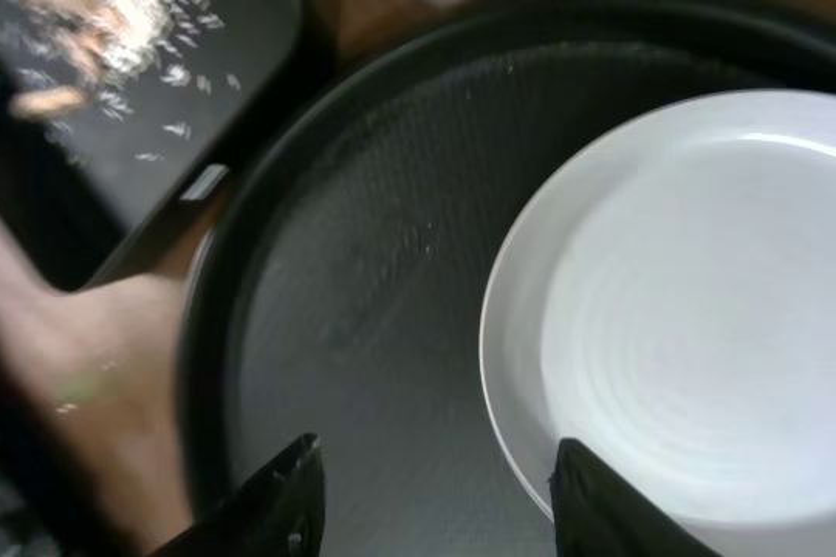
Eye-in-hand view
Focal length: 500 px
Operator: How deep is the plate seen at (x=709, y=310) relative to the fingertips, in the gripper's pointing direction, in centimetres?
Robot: 10.4
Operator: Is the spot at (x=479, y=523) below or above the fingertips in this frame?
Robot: below
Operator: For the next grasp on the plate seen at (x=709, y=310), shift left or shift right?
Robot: right
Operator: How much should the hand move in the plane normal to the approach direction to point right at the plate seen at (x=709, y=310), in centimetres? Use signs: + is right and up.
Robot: (10.8, -2.3)
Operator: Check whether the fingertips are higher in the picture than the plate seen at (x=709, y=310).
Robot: no
